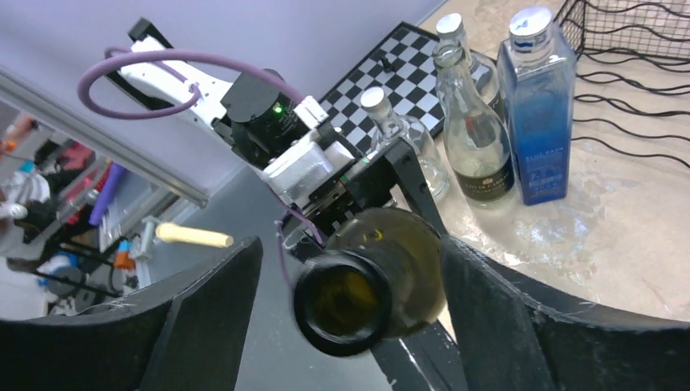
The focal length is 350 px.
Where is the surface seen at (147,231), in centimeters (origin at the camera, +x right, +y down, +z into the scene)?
(-53.2, 8.2, 91.5)

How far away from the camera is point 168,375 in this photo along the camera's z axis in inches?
3.01

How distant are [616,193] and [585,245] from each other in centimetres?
8.9

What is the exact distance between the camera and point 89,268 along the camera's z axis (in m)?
2.188

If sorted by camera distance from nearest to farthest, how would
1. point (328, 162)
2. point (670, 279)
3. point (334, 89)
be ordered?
point (328, 162)
point (670, 279)
point (334, 89)

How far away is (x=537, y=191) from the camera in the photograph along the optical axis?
1.634ft

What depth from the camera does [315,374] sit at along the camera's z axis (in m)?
0.568

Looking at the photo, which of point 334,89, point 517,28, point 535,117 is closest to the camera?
point 517,28

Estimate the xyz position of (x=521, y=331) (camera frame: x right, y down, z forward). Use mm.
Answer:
(39, 30, 79)

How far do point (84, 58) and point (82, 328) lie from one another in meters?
0.760

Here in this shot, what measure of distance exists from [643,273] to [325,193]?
0.427 metres

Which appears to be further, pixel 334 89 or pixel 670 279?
pixel 334 89

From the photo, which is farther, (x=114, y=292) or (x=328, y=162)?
(x=114, y=292)

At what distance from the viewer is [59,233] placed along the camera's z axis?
4.376 feet

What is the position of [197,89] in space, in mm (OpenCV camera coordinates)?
(-178, -128, 406)

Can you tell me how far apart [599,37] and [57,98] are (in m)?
0.972

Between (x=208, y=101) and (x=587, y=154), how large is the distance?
0.540m

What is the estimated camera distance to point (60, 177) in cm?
147.9

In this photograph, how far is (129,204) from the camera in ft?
3.665

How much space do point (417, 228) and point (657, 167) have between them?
0.474 metres

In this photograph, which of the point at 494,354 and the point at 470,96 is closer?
the point at 494,354

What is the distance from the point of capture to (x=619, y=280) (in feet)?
1.468

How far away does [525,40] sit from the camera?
0.989 ft
